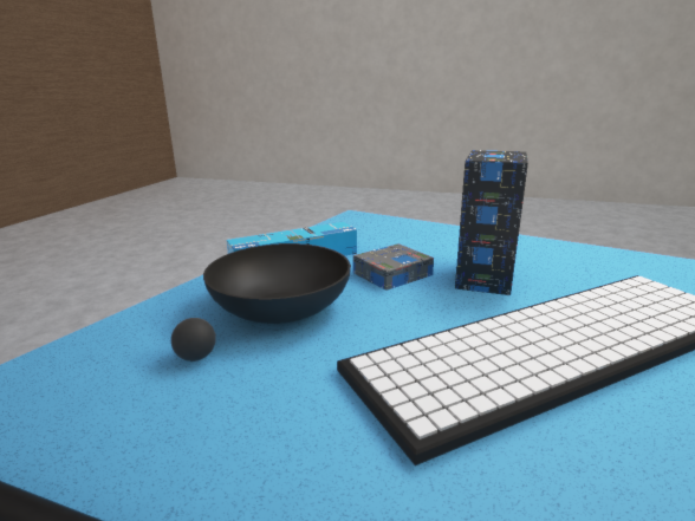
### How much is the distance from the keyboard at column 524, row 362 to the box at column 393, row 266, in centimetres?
22.8 centimeters

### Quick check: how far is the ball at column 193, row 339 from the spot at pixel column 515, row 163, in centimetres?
39.8 centimeters

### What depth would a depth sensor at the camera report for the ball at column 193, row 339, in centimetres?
43.1 centimeters

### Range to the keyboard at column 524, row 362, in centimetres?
42.2 centimeters

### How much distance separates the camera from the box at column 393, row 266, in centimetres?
60.7 centimeters

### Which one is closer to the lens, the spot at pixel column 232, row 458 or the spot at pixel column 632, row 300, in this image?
The spot at pixel column 232, row 458

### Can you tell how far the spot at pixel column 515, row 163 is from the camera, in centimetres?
52.8 centimeters

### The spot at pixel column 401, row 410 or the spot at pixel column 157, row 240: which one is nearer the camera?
The spot at pixel column 401, row 410

